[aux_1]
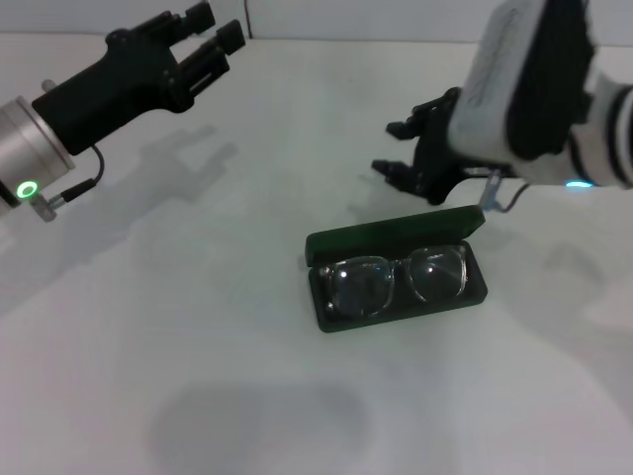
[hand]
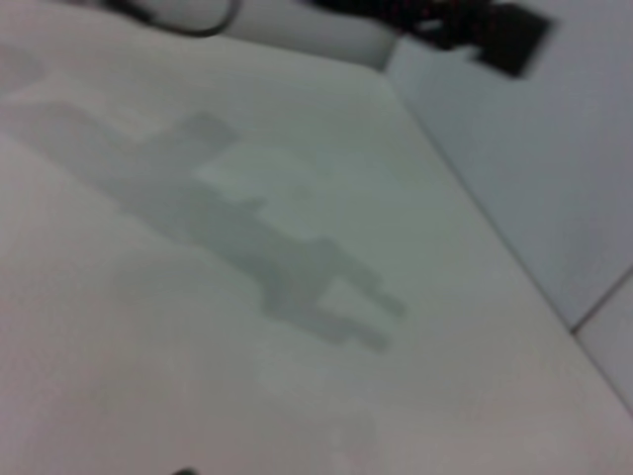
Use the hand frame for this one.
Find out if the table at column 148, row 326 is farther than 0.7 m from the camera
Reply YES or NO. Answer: NO
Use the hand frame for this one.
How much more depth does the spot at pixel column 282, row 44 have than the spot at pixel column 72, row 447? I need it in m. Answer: Approximately 0.406 m.
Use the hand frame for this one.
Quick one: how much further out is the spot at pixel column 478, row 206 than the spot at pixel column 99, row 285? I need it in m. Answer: That's about 0.249 m.
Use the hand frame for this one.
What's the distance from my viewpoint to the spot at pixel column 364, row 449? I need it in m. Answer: Estimated at 0.343 m.
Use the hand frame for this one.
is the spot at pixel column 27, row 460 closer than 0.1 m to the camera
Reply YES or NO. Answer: NO
